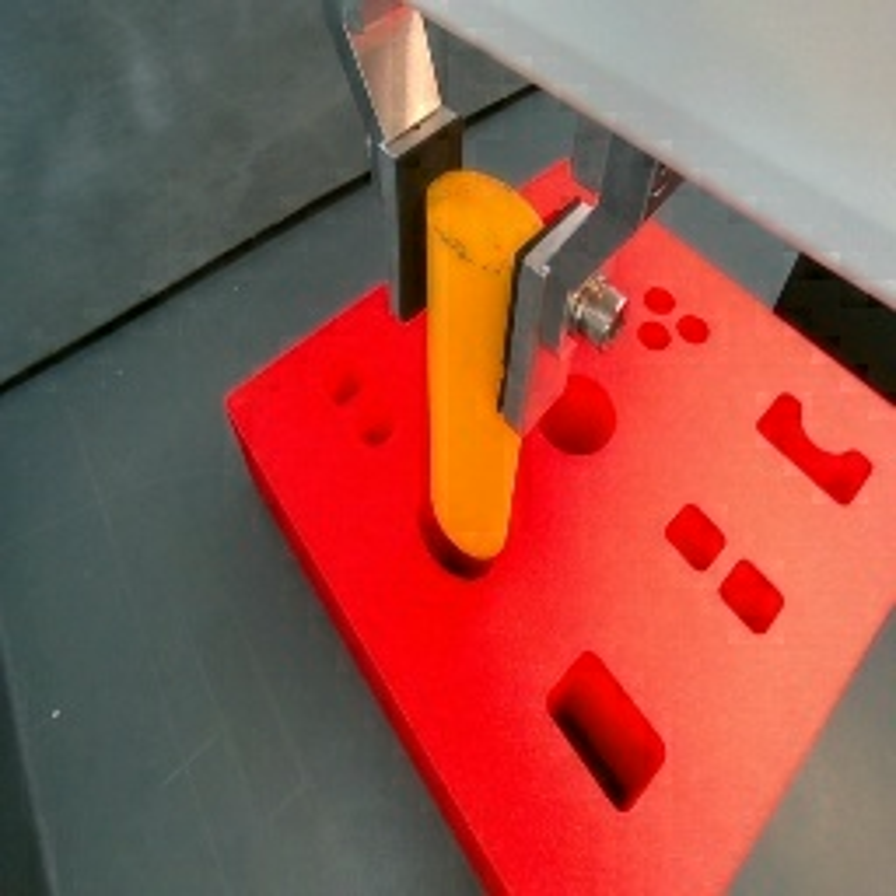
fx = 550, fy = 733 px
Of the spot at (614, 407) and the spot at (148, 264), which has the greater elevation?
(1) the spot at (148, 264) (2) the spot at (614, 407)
(2) the spot at (614, 407)

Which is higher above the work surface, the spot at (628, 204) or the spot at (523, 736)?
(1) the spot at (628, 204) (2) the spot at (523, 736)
(1) the spot at (628, 204)

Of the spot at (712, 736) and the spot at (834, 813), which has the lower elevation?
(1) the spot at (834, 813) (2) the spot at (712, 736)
(1) the spot at (834, 813)

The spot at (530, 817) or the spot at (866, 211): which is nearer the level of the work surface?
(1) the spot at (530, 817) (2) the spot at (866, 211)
(1) the spot at (530, 817)

